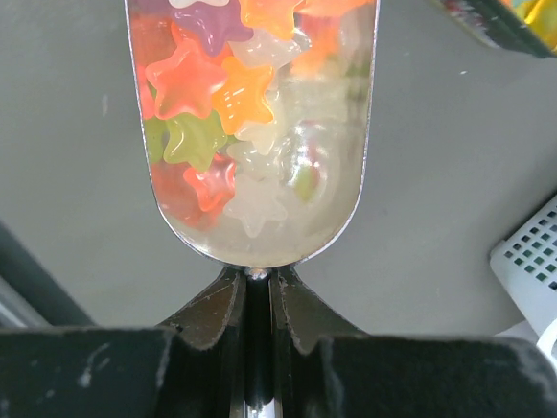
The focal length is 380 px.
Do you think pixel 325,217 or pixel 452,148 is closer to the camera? pixel 325,217
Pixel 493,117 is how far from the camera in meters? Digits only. 0.30
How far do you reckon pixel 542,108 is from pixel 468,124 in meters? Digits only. 0.07
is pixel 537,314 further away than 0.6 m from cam no
